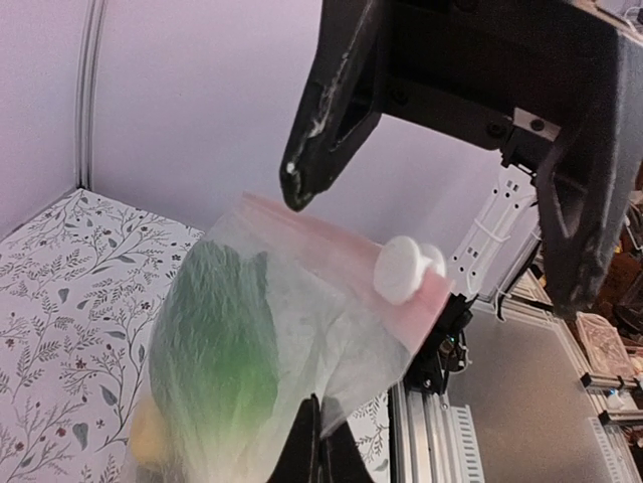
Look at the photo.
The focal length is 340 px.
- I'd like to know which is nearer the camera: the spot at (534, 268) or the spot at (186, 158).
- The spot at (186, 158).
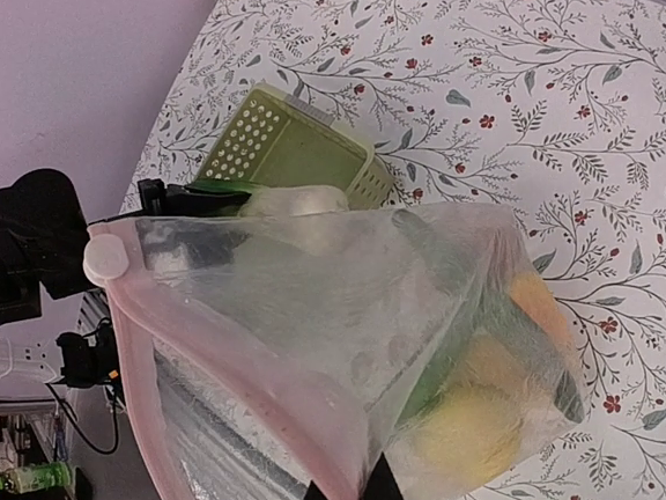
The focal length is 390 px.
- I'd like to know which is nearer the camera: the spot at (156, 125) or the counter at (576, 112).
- The counter at (576, 112).
